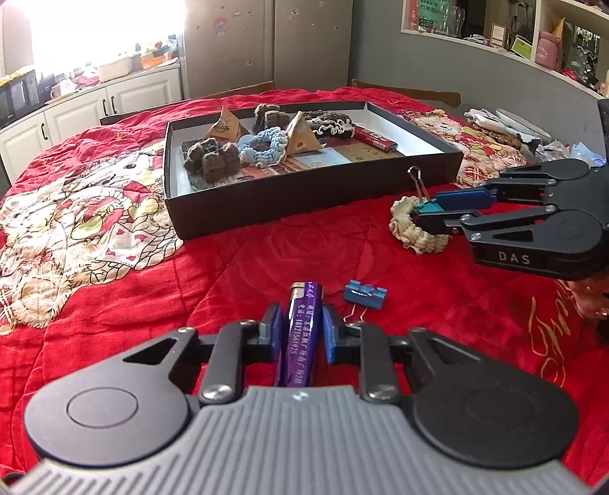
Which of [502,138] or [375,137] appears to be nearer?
[375,137]

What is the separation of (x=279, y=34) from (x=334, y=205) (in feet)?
4.47

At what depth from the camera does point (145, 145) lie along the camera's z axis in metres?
0.38

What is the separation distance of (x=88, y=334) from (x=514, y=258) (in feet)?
0.90

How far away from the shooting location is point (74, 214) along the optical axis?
0.786 ft

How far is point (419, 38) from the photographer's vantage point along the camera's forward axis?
3.286ft

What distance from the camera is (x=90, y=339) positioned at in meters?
0.14

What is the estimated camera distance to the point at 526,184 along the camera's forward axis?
6.33 inches

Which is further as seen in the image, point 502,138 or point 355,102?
point 502,138

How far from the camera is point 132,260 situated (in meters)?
0.20

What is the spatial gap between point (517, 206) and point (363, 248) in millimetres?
231

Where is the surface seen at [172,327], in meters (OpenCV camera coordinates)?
(-0.081, 0.053, 0.159)

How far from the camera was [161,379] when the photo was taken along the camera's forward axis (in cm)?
6.1

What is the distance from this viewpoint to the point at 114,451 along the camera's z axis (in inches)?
1.37

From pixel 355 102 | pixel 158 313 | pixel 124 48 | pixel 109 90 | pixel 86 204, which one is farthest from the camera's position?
pixel 124 48

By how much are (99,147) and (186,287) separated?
1.238 feet

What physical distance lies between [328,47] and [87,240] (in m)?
1.57

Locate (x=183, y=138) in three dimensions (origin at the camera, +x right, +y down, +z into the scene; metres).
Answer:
(-0.162, -0.143, 0.346)

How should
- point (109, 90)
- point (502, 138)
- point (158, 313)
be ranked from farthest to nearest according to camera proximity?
point (109, 90) > point (502, 138) > point (158, 313)

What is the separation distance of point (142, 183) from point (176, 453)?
1.021 feet

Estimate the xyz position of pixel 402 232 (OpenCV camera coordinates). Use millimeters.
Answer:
(81, -8, 220)

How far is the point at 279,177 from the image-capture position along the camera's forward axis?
0.710 ft

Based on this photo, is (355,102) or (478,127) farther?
(478,127)
